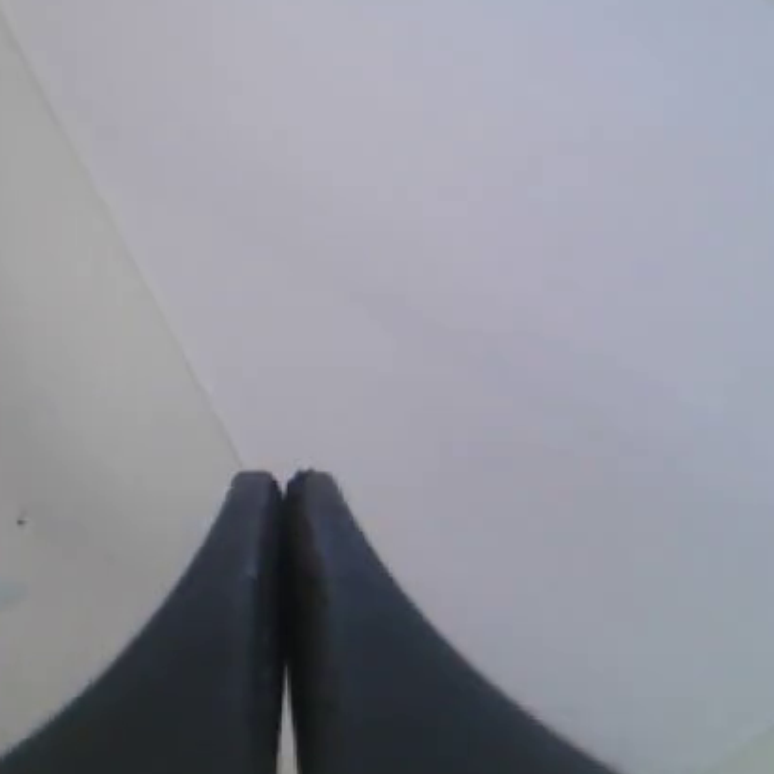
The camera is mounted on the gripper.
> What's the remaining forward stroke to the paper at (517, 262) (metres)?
0.135 metres
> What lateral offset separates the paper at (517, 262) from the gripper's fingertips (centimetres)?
6.5 centimetres right
